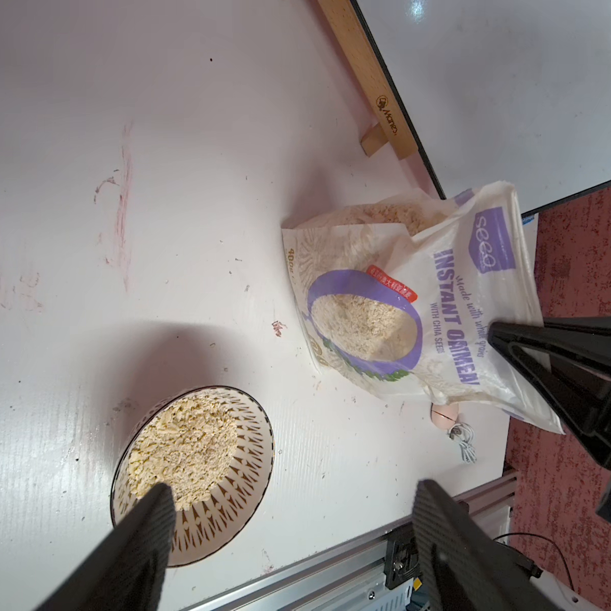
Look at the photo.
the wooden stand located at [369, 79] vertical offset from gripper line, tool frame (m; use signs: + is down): -0.12
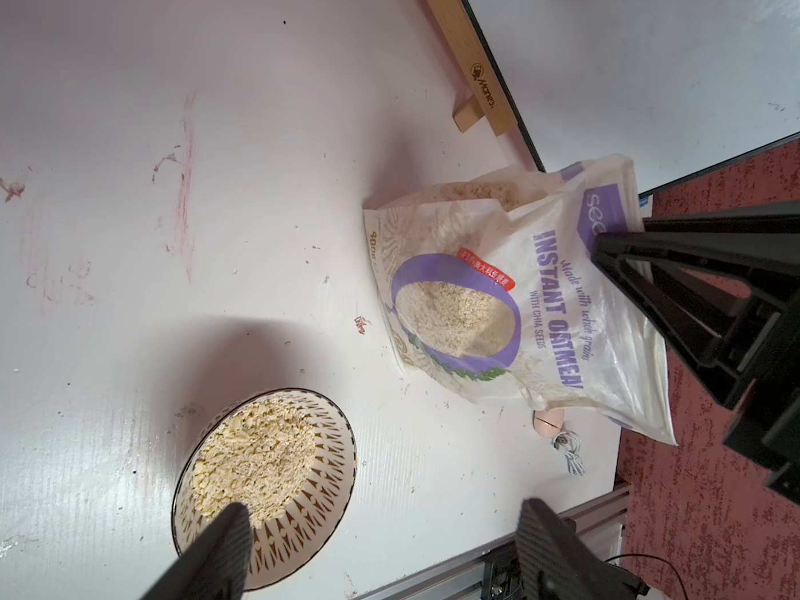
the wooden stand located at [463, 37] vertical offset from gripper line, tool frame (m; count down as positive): -0.12
